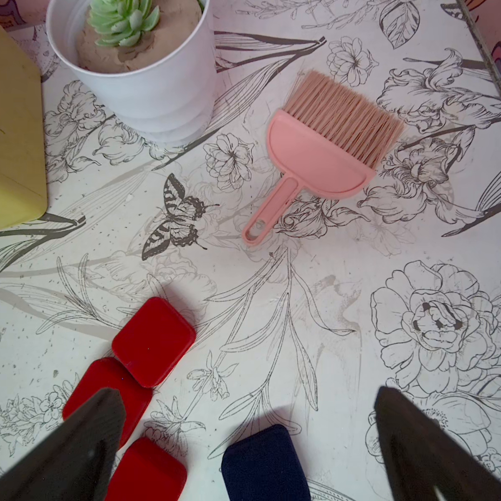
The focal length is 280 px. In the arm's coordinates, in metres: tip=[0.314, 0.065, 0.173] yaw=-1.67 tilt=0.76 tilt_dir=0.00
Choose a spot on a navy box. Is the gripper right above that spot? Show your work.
Navy box: pixel (263, 464)
Where the gripper would land: (265, 363)
Offset right in the picture ≈ 0.000 m
Offset up in the picture ≈ -0.066 m
Picture right, in the arm's axes = (cos(yaw), sin(yaw)) = (cos(-1.67), sin(-1.67)) = (-0.099, -0.995)
Picture up, in the arm's axes = (-sin(yaw), cos(yaw)) = (0.995, -0.099)
Move = offset right × picture right + offset up × picture up = 0.000 × (-0.099, -0.995) + (-0.066) × (0.995, -0.099) = (-0.066, 0.007) m
Goal = tip + move = (0.314, 0.065) + (-0.066, 0.007) = (0.248, 0.072) m
Length of the move = √((-0.066)² + 0.007²) = 0.066 m
Lined up (within 0.02 m)? 0.066 ≥ 0.02, so no
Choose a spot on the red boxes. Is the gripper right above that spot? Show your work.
Red boxes: pixel (153, 340)
Where the gripper would land: (265, 363)
Offset right in the picture ≈ -0.096 m
Offset up in the picture ≈ 0.018 m
Picture right, in the arm's axes = (cos(yaw), sin(yaw)) = (cos(-1.67), sin(-1.67)) = (-0.099, -0.995)
Picture up, in the arm's axes = (-sin(yaw), cos(yaw)) = (0.995, -0.099)
Move = offset right × picture right + offset up × picture up = -0.096 × (-0.099, -0.995) + 0.018 × (0.995, -0.099) = (0.027, 0.094) m
Goal = tip + move = (0.314, 0.065) + (0.027, 0.094) = (0.341, 0.159) m
Length of the move = √(0.027² + 0.094²) = 0.098 m
Lined up (within 0.02 m)? 0.098 ≥ 0.02, so no
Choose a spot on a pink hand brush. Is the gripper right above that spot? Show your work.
Pink hand brush: pixel (322, 151)
Where the gripper would land: (265, 363)
Offset right in the picture ≈ 0.061 m
Offset up in the picture ≈ 0.193 m
Picture right, in the arm's axes = (cos(yaw), sin(yaw)) = (cos(-1.67), sin(-1.67)) = (-0.099, -0.995)
Picture up, in the arm's axes = (-sin(yaw), cos(yaw)) = (0.995, -0.099)
Move = offset right × picture right + offset up × picture up = 0.061 × (-0.099, -0.995) + 0.193 × (0.995, -0.099) = (0.186, -0.080) m
Goal = tip + move = (0.314, 0.065) + (0.186, -0.080) = (0.500, -0.015) m
Length of the move = √(0.186² + (-0.080)²) = 0.202 m
Lined up (within 0.02 m)? 0.202 ≥ 0.02, so no
